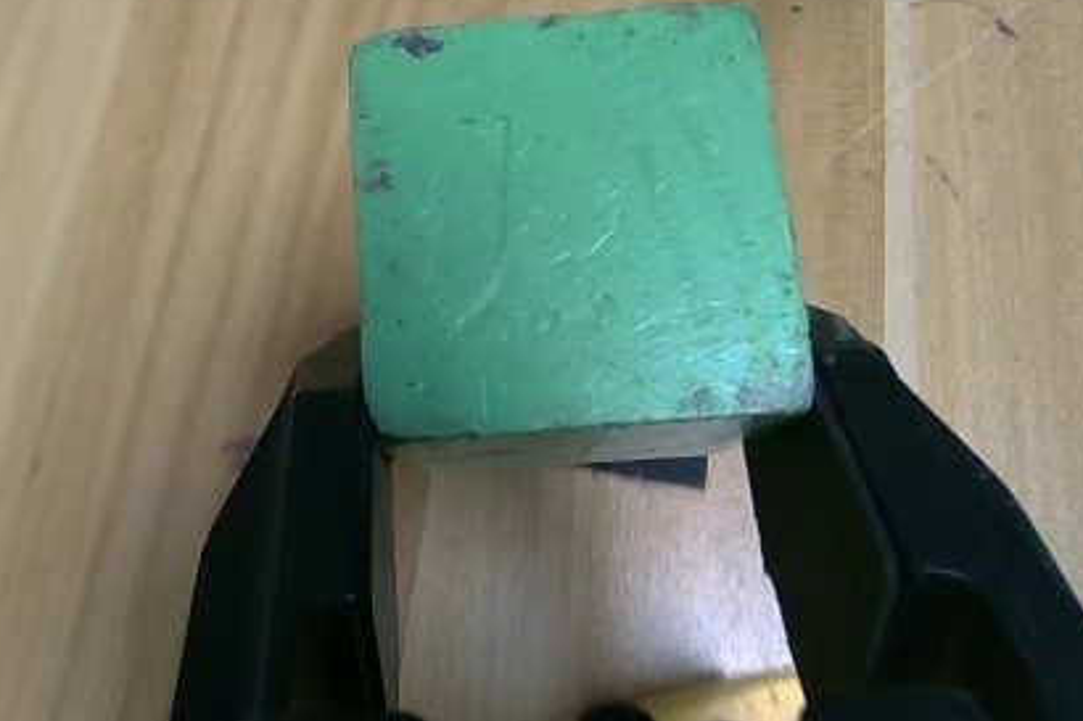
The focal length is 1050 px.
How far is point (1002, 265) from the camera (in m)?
0.209
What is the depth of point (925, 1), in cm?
22.9
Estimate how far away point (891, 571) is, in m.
0.083
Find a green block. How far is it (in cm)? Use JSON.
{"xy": [577, 260], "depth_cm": 10.3}
